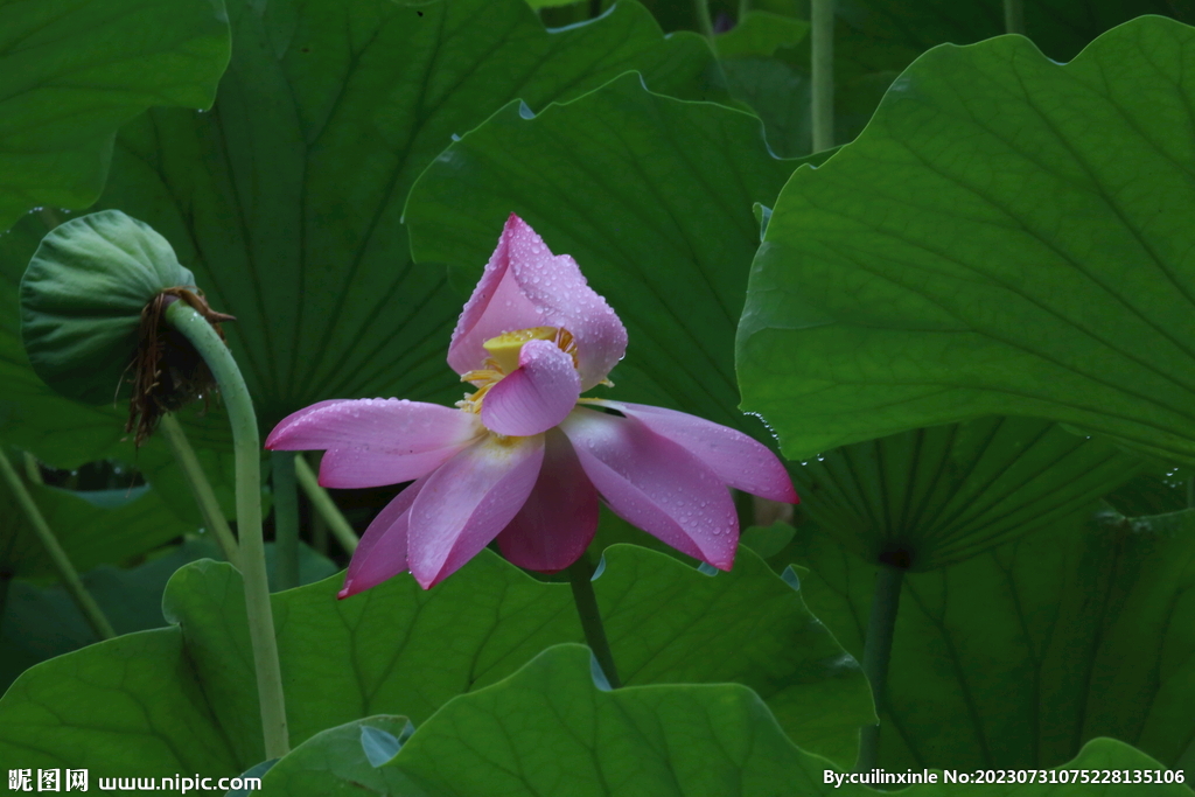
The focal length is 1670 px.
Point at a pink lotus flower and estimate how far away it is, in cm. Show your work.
Position in the image: (531, 440)
Endpoints: (268, 440), (782, 465)
Apparent size = √((782 − 268)² + (465 − 440)²) = 515 px
Real size ≈ 18.6 cm
Distance from the camera = focal length × real size / apparent size = 1670 × 18.6 / 515 = 60.3 cm
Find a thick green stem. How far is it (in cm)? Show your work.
Position in the image: (245, 519)
Endpoints: (188, 305), (285, 753)
Apparent size = √((285 − 188)² + (753 − 305)²) = 458 px
Real size ≈ 18.8 cm
Distance from the camera = focal length × real size / apparent size = 1670 × 18.8 / 458 = 68.6 cm
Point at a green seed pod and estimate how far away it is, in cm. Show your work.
Position in the image: (111, 315)
Endpoints: (61, 225), (163, 411)
Apparent size = √((163 − 61)² + (411 − 225)²) = 212 px
Real size ≈ 9.3 cm
Distance from the camera = focal length × real size / apparent size = 1670 × 9.3 / 212 = 73.3 cm
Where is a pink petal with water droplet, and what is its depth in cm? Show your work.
Position in the image: (376, 438)
Endpoints: (265, 440), (483, 433)
Apparent size = √((483 − 265)² + (440 − 433)²) = 218 px
Real size ≈ 7.9 cm
Distance from the camera = focal length × real size / apparent size = 1670 × 7.9 / 218 = 60.5 cm
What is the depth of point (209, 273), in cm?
102.0
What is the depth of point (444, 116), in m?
1.009
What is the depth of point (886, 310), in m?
0.757
